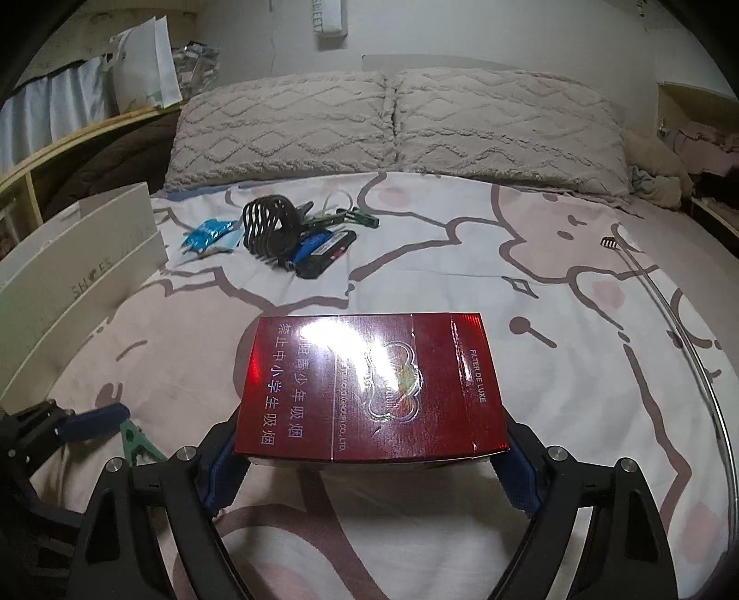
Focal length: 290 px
In this image, the depth of the glossy dark-red cigarette carton at pixel 370,388 is roughly 0.089 m.
Relative to the camera, pixel 563,369 sits at a depth of 0.147 m.
Between pixel 421,453 and the pink cartoon-print bedsheet at pixel 578,259, the more distant from the lens is the pink cartoon-print bedsheet at pixel 578,259.
A string stretched from pixel 341,75 to pixel 456,287 would measure 0.733 m.
As far as I can tell, pixel 341,75 is 0.560 m from the camera.
Comparing how far pixel 465,230 and pixel 457,385 are from the camera, the farther is pixel 465,230.
The real-world distance between pixel 421,453 and the pink cartoon-print bedsheet at pixel 578,259 is approximately 0.301 m.
